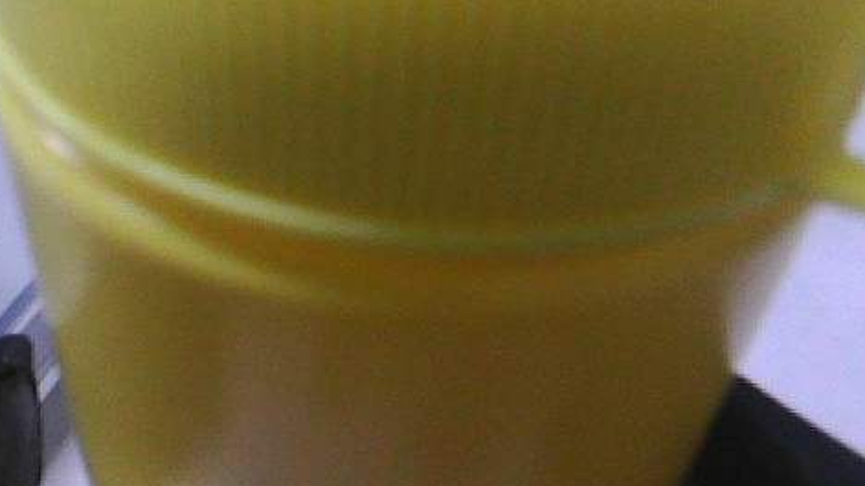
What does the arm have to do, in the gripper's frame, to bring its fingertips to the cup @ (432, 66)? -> right: 1.1 cm, up: 3.8 cm, forward: 2.4 cm
